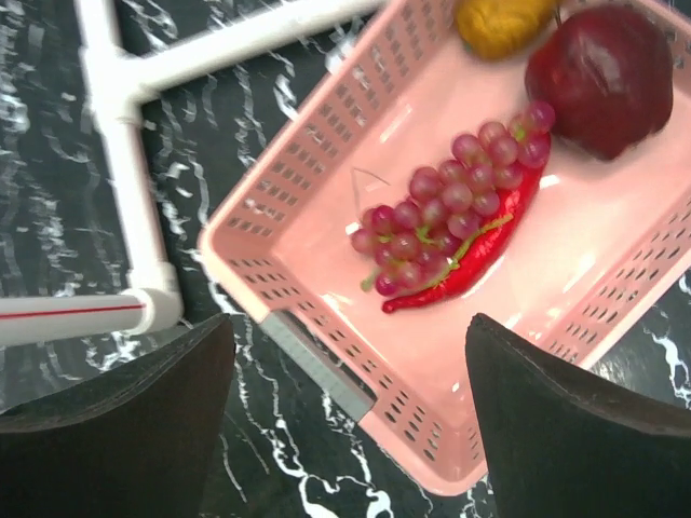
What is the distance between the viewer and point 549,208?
0.312 m

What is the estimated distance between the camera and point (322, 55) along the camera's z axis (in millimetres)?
364

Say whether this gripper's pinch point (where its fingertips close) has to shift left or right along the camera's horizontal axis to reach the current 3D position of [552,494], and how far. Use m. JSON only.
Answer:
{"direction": "right", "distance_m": 0.036}

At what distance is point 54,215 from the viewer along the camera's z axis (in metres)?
0.418

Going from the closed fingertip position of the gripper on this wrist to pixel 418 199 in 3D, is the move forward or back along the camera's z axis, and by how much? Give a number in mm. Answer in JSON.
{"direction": "forward", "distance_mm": 149}

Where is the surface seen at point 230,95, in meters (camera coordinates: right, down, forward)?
(-0.093, -0.133, 0.382)

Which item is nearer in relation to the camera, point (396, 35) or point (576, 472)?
point (576, 472)

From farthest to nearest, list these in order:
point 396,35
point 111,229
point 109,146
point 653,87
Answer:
point 111,229, point 109,146, point 396,35, point 653,87

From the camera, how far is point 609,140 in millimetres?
262

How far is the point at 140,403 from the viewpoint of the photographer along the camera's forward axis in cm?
8.4

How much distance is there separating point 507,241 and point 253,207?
0.165 meters

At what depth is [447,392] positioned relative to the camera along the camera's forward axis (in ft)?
1.056

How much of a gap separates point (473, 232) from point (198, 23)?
290 mm

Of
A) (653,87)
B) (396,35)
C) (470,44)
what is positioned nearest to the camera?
(653,87)

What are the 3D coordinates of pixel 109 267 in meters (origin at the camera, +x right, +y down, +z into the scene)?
(-0.201, 0.007, 0.400)

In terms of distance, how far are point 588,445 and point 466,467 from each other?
20.2cm

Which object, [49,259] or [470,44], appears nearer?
[470,44]

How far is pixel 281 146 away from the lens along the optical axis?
27.7 cm

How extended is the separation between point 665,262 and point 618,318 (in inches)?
1.52

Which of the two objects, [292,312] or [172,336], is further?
[172,336]

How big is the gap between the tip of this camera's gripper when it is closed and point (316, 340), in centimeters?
14.4

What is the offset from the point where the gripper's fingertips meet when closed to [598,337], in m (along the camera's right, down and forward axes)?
(0.131, 0.020, 0.090)

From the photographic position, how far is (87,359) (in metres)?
0.400

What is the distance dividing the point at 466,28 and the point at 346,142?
107 millimetres

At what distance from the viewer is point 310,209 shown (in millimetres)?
355

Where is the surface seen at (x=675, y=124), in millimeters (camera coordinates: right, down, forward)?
(214, -87, 297)

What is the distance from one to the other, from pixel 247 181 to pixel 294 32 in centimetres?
14.3
